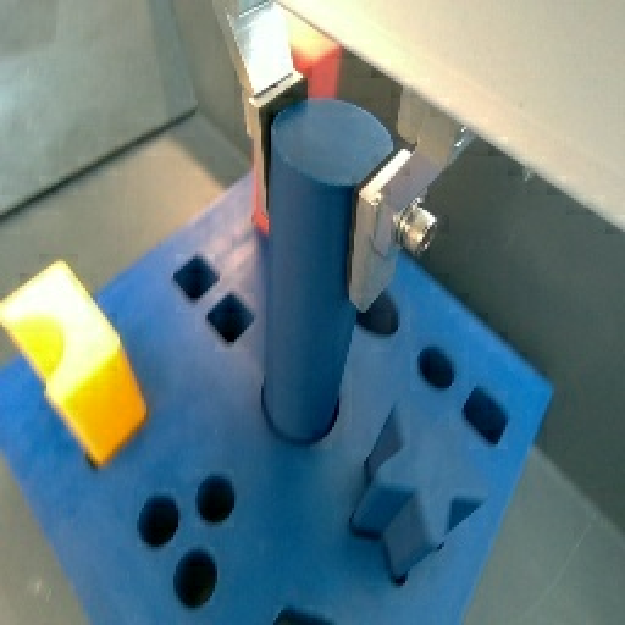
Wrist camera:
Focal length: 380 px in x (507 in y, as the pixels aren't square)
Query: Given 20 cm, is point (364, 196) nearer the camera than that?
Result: Yes.
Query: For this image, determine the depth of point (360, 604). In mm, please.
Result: Roughly 167 mm.
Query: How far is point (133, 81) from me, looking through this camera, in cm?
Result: Roughly 35.9 cm.
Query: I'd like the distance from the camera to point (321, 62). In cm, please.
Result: Roughly 18.0 cm.
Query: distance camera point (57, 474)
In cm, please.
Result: Roughly 17.9 cm.
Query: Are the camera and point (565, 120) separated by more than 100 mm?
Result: No.
